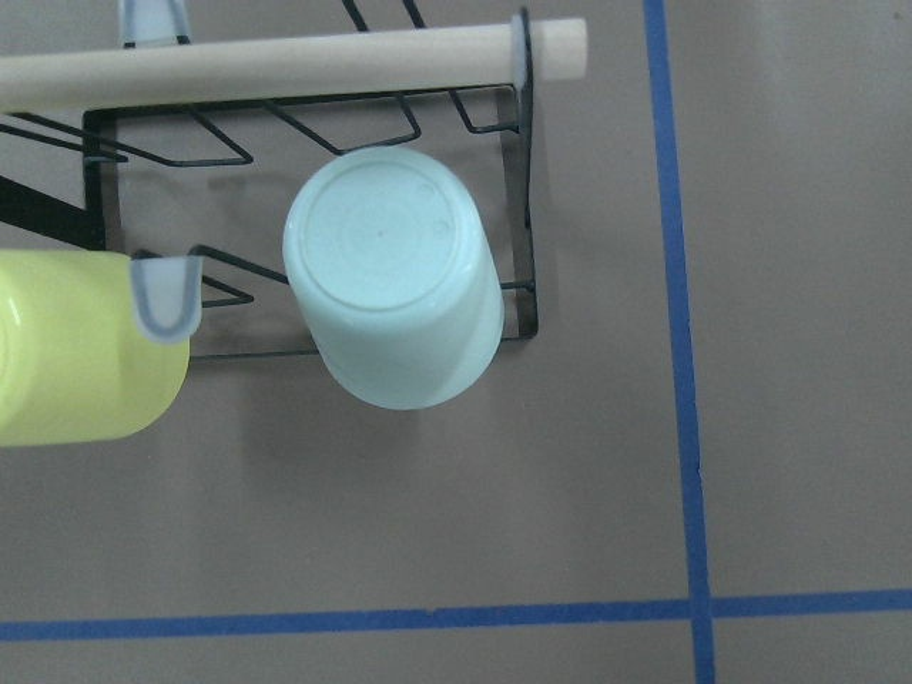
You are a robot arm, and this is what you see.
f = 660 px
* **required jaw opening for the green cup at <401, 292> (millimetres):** 58
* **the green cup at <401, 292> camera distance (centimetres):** 18.5
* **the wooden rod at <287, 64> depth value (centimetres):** 17.2
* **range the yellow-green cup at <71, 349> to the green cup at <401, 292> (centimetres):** 10.7
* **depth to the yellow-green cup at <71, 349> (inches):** 8.1
